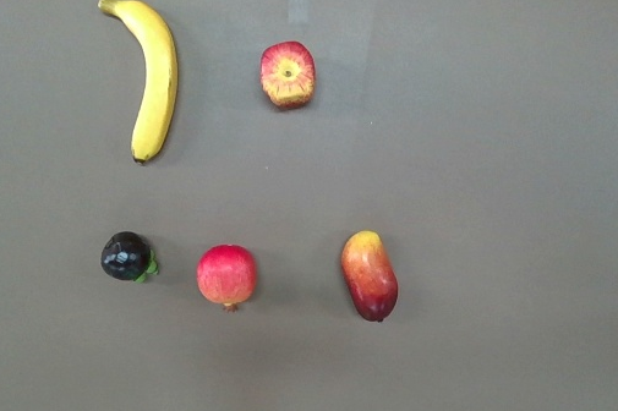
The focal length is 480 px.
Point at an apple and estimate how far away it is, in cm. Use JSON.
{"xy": [286, 61], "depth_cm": 53.5}
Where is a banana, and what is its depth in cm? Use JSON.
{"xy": [142, 21], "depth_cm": 54.3}
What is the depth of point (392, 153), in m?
0.614
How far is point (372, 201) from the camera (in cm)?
63.0
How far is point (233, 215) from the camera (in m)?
0.631
